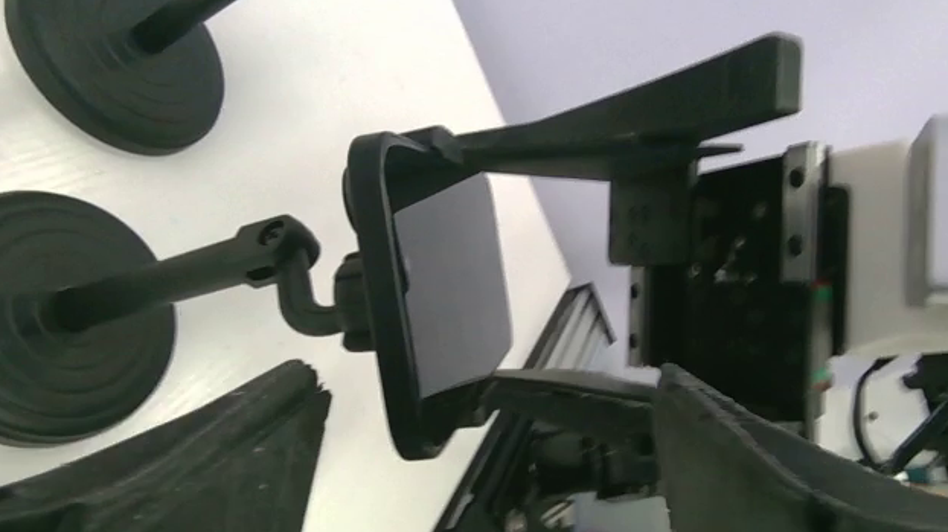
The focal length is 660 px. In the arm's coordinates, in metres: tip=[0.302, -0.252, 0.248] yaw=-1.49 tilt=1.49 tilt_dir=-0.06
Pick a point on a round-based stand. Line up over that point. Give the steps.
Round-based stand: pixel (32, 383)
Where the gripper would land: (425, 386)
Gap right in the picture ≈ -0.003 m
Gap up in the picture ≈ 0.043 m
Picture right, in the arm's axes = (cos(yaw), sin(yaw)) = (cos(-1.49), sin(-1.49)) = (0.081, -0.997)
Picture up, in the arm's axes = (-sin(yaw), cos(yaw)) = (0.997, 0.081)
Move = gap right * picture right + gap up * picture up = -0.003 * (0.081, -0.997) + 0.043 * (0.997, 0.081) = (0.043, 0.006) m
New position = tip + move = (0.302, -0.252) + (0.043, 0.006) = (0.345, -0.246) m
Distance to move = sqrt(0.043^2 + 0.006^2) = 0.043 m
Lined up to begin with (within 0.02 m)? 0.043 >= 0.02, so no
